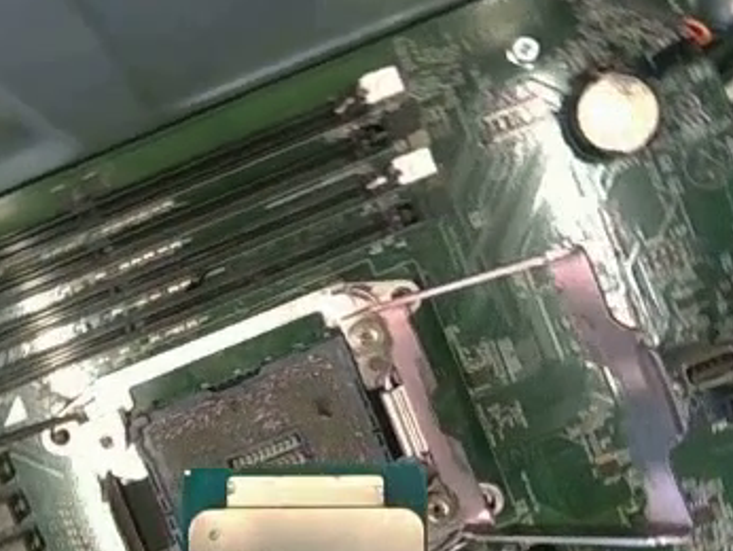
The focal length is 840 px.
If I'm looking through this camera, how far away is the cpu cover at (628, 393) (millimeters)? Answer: Approx. 212 mm.
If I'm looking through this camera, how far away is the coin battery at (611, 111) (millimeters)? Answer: Approx. 207 mm.
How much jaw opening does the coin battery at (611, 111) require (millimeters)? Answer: Approx. 21 mm.
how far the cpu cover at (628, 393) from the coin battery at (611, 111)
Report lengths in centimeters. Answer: Approx. 7.1 cm.
